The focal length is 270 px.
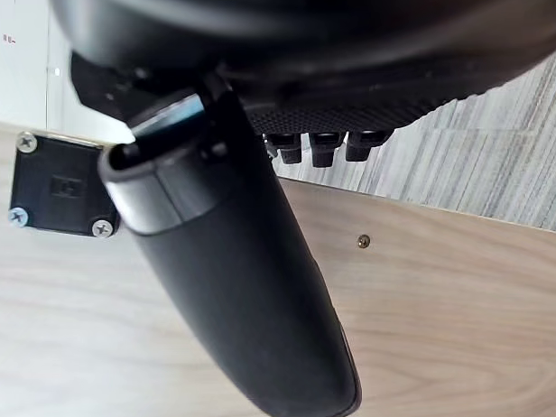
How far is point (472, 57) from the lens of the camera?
1.89 inches

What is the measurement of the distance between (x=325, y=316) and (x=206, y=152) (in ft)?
0.158

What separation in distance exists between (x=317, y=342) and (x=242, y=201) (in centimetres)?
4.0

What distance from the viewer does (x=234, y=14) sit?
0.040 metres

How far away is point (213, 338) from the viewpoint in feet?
0.200

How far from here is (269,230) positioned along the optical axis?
0.182 ft

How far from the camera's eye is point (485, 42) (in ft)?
0.150

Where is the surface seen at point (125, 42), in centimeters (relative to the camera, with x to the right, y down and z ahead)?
(-2.4, -2.6, 4.4)

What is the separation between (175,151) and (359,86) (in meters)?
0.036

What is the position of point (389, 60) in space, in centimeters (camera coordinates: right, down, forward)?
(1.9, -2.5, 4.7)

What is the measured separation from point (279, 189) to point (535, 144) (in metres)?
1.038

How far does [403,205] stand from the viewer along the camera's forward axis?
0.167 meters

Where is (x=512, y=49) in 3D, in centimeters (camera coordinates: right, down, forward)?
(4.1, -2.8, 4.7)

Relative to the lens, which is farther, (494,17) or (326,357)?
(326,357)

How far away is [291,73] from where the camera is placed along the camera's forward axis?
0.049 metres

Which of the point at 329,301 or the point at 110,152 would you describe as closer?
the point at 110,152

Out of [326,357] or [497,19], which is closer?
[497,19]

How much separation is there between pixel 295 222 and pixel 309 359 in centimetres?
3.3

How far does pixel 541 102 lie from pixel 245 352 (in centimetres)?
106.4

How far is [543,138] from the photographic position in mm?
768

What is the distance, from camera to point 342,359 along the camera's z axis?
7.3cm
